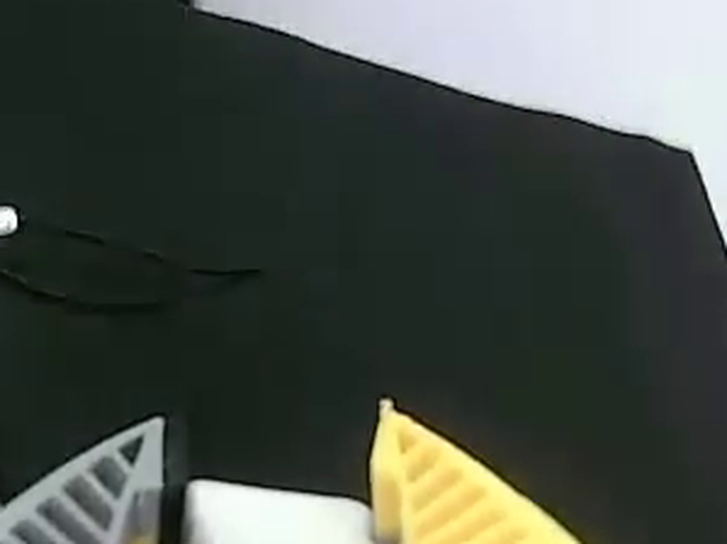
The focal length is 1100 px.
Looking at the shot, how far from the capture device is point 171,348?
44.5cm

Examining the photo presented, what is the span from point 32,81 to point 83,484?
0.38 metres

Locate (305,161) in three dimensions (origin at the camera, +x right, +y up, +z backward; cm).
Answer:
(-2.8, 5.4, -53.7)

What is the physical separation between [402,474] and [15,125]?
36.4cm

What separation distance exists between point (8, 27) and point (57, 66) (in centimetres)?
2.5

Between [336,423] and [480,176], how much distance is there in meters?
0.20

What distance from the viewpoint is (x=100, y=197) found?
17.82 inches

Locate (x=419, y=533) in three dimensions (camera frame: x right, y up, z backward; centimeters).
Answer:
(0.5, -2.5, -10.8)

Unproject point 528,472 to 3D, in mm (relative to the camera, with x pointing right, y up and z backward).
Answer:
(80, -98, -549)

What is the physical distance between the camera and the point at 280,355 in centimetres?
47.9

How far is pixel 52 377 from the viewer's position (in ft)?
1.33

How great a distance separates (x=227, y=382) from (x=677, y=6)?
53.9 cm

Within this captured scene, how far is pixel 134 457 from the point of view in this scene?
111 millimetres

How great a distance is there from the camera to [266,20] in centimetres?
123.4

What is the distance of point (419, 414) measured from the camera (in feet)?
1.70

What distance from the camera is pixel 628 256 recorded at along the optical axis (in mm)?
679

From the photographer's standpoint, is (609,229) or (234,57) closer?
(234,57)

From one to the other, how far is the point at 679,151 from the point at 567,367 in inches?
9.70

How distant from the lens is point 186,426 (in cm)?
43.5

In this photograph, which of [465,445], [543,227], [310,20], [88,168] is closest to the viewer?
[88,168]

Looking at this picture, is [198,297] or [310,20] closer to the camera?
[198,297]

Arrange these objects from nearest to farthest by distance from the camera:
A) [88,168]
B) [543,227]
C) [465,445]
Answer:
1. [88,168]
2. [465,445]
3. [543,227]

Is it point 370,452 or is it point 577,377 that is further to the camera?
point 577,377
